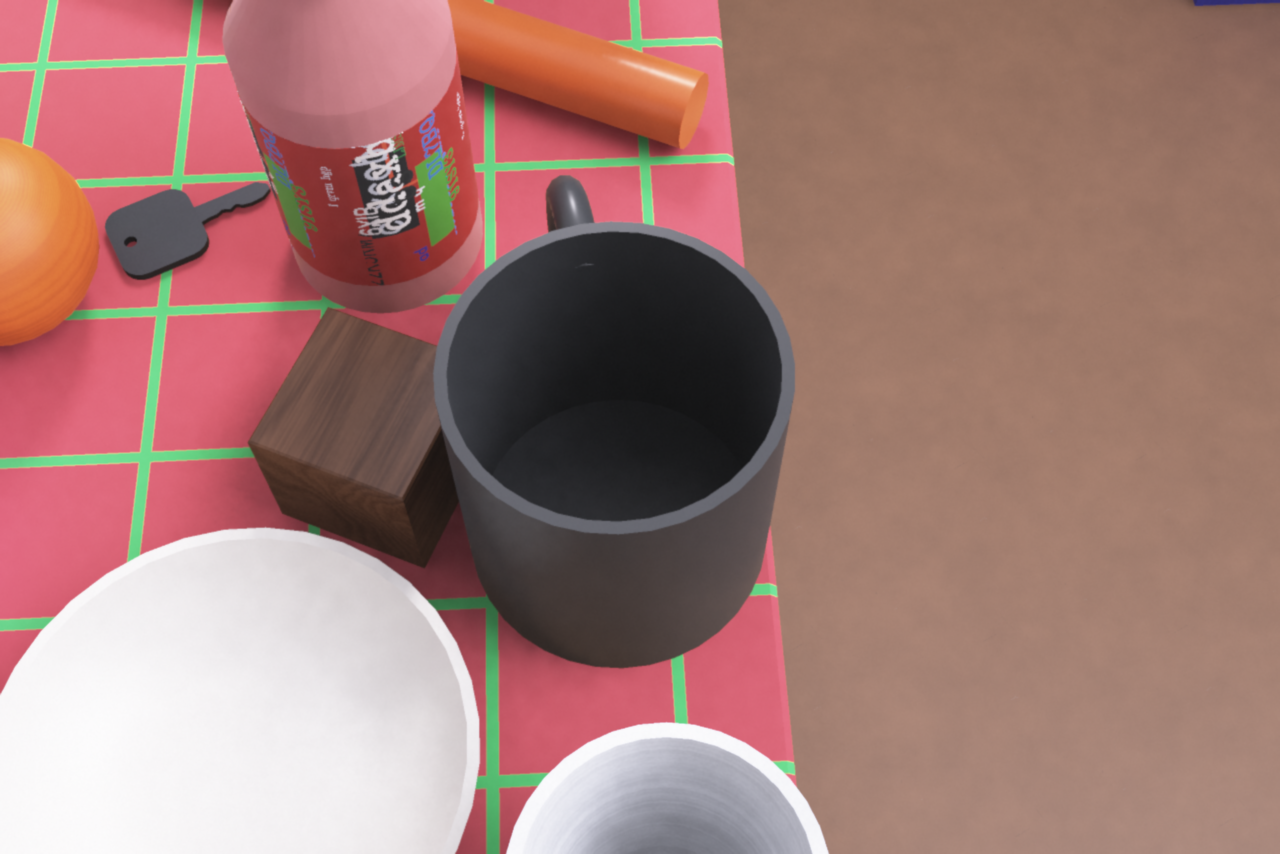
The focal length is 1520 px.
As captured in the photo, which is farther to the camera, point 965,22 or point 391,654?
point 965,22

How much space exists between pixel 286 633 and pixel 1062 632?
1122mm

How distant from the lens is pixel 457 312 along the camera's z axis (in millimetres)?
354

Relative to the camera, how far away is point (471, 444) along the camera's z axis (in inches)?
15.47

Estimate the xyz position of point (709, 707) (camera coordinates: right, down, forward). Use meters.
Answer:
(0.018, 0.074, 0.398)

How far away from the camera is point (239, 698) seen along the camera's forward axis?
0.395 metres

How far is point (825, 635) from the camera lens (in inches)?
55.21

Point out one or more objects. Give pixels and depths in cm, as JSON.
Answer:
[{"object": "key", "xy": [170, 228], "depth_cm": 46.7}, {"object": "mug", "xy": [617, 431], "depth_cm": 43.3}]

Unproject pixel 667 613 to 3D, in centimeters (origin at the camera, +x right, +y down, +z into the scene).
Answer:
(0.7, 4.6, 37.4)

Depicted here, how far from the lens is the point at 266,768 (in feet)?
1.268

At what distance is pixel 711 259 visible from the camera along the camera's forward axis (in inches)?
14.23

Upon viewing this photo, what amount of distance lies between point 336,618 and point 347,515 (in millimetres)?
27

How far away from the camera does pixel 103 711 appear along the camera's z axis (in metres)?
0.389

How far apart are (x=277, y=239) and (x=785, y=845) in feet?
0.831

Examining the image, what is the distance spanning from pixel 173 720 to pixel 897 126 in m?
1.416

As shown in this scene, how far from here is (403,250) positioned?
431 millimetres

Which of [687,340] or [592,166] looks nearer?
[687,340]

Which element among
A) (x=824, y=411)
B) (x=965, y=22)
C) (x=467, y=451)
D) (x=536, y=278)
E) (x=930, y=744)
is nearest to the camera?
(x=467, y=451)
